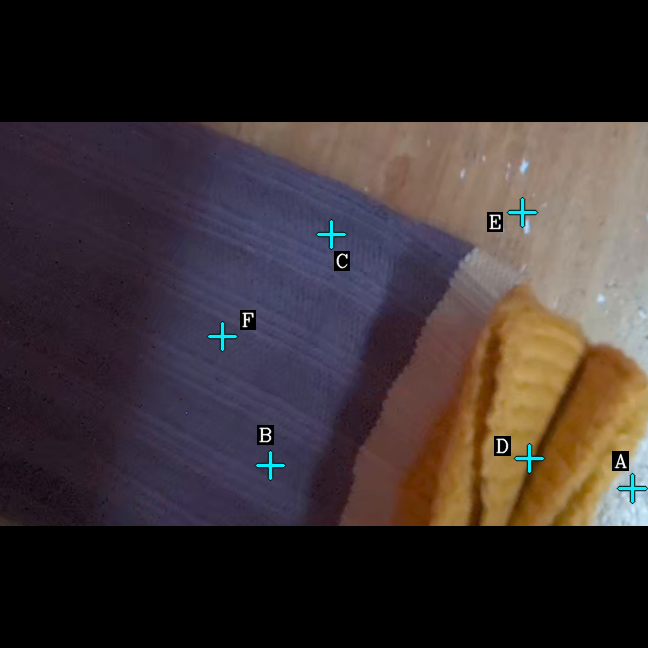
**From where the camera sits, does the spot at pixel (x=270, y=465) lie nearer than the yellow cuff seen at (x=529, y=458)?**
No.

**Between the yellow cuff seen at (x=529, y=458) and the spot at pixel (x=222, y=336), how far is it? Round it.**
Around 0.07 m, point to point.

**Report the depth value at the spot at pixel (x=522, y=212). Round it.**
Somewhere near 0.11 m.

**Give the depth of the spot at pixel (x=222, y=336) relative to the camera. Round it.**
Its depth is about 0.12 m.

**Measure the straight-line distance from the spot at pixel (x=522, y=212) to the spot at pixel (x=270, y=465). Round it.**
0.08 m or so.

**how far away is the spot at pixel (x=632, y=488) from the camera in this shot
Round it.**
I'd estimate 0.11 m.

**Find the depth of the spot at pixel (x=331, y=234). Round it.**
Looks like 0.12 m.

